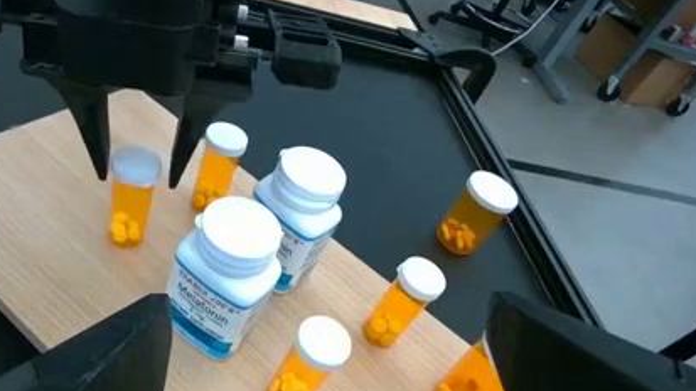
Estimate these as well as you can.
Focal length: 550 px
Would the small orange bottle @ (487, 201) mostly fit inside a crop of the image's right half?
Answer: yes
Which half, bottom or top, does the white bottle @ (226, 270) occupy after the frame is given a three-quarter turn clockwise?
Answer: bottom
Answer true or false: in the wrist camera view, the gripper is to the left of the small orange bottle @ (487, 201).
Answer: true
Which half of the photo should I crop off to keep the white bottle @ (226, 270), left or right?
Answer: right
